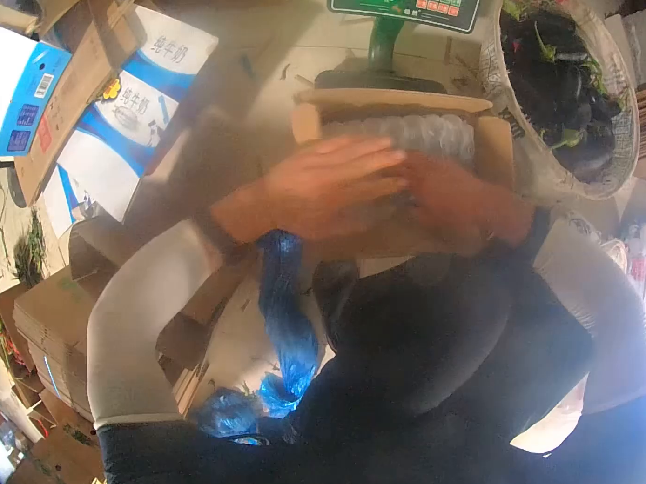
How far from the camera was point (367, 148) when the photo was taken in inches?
11.61

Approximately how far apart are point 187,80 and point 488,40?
63.5 cm

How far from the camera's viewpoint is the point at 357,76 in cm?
55.3

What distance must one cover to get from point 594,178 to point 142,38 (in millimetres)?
1109

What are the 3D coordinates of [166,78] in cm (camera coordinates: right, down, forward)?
(-27.6, -26.9, 37.8)

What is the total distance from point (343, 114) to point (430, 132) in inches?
4.70

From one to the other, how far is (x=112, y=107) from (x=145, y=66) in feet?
0.324

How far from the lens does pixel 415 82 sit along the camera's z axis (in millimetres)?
539

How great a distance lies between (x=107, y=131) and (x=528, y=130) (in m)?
0.807

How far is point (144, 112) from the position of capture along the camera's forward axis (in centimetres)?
38.9

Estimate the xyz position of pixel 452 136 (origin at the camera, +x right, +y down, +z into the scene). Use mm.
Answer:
(176, -143, 343)

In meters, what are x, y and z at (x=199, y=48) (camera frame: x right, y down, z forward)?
(-0.220, -0.318, 0.370)

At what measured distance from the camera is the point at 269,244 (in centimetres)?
65.4

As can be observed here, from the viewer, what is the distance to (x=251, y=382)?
32.47 inches

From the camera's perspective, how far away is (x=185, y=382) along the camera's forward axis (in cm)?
60.3

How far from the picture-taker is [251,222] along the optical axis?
319mm

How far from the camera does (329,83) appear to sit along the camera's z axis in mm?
552
